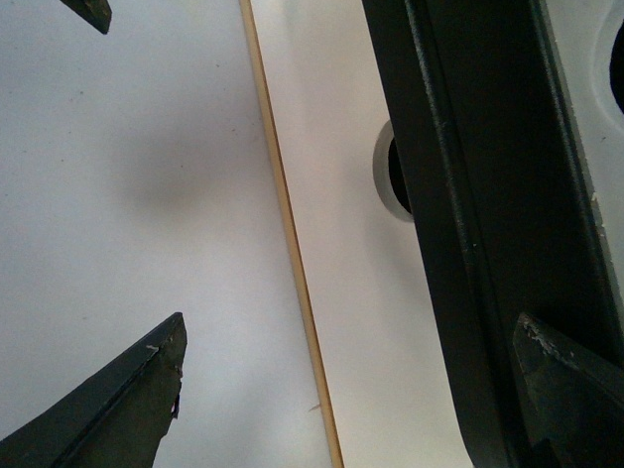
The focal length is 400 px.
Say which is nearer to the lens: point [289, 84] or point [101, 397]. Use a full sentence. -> Comparing point [289, 84] with point [101, 397], the nearer to the camera is point [101, 397].
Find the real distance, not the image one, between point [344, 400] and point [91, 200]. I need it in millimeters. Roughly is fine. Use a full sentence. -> The estimated distance from point [91, 200] to point [344, 400] is 165 mm.
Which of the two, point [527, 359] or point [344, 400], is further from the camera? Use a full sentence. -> Looking at point [527, 359] and point [344, 400], the one further back is point [344, 400].
